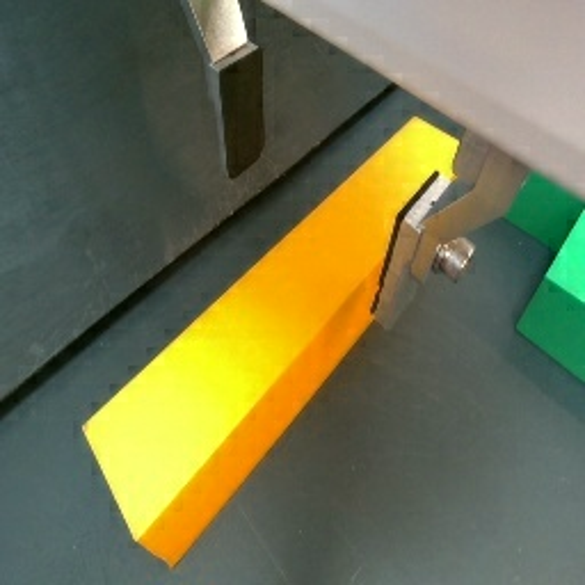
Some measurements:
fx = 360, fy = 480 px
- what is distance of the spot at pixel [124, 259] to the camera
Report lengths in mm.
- approx. 182 mm
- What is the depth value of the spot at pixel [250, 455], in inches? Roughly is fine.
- approx. 5 in
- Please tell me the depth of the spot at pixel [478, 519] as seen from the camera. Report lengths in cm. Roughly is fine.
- approx. 14 cm
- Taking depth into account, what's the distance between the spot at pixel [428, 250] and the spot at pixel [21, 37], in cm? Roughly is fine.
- approx. 18 cm
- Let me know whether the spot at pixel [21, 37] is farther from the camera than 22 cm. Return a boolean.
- false
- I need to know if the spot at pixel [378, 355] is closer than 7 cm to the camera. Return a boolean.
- false
